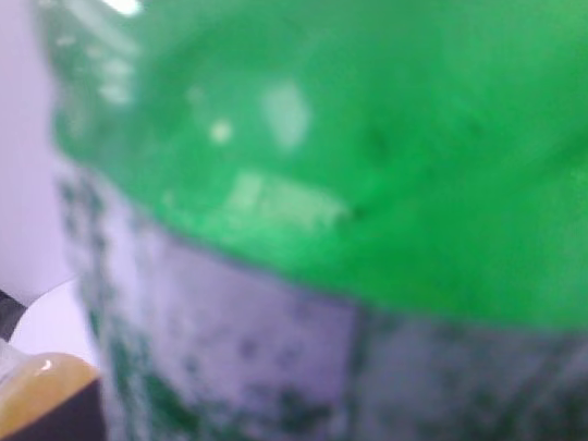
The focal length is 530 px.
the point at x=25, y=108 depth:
437 mm
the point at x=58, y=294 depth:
553 mm
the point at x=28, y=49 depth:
406 mm
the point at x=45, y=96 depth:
431 mm
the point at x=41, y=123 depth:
446 mm
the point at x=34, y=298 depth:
578 mm
